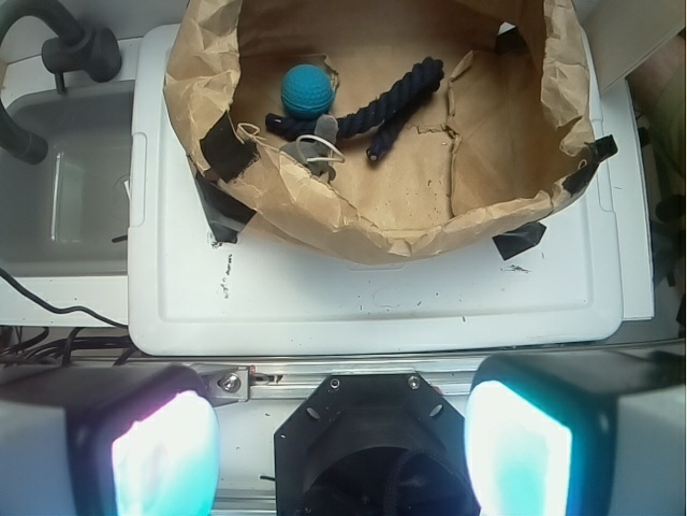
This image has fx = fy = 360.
Operator: closer one? the grey sink seen at (64, 183) / the ball seen at (308, 90)
Format: JSON
Robot: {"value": "ball"}
Operator: From this vantage point, how far off is pixel (137, 70) in centimeters? Format: JSON
Robot: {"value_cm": 31.5}
Operator: Along the viewing direction, how far away is pixel (313, 37) in centimeters? Format: JSON
Robot: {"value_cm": 30.1}
